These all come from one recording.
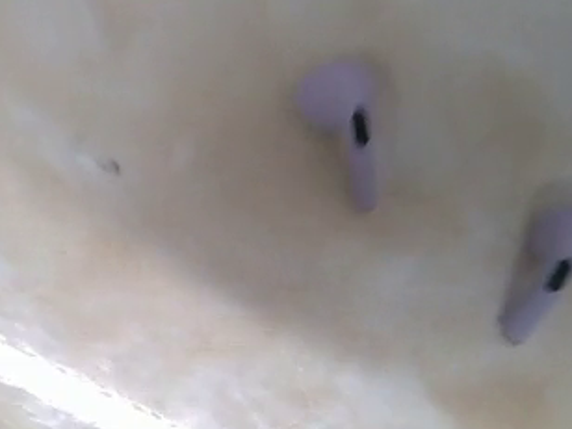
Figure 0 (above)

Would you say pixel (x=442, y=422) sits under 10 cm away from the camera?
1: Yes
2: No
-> 2: No
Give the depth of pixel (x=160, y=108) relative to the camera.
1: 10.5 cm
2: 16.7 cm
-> 2: 16.7 cm
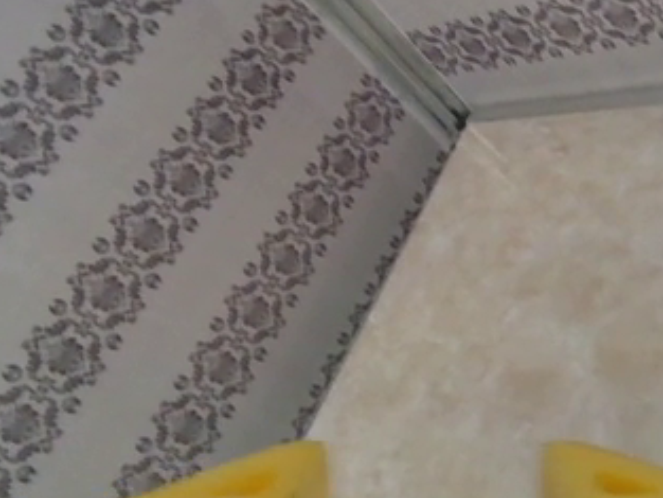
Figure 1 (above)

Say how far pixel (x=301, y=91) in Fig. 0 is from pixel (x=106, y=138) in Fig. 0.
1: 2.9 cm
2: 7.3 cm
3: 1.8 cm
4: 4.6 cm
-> 4: 4.6 cm
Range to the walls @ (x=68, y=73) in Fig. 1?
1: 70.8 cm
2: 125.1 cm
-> 1: 70.8 cm
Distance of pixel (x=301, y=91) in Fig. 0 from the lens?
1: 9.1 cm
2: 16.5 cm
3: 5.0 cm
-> 2: 16.5 cm
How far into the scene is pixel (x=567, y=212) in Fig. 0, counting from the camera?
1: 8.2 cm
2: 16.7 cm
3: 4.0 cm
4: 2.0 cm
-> 2: 16.7 cm
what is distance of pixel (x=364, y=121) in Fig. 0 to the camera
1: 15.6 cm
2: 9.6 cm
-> 1: 15.6 cm
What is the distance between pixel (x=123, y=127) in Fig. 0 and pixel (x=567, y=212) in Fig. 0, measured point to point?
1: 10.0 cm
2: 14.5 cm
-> 1: 10.0 cm
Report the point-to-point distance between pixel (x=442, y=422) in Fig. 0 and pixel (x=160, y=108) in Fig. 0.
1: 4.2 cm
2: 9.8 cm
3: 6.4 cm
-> 2: 9.8 cm
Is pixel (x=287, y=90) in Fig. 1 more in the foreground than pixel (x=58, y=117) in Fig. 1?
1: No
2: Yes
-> 1: No
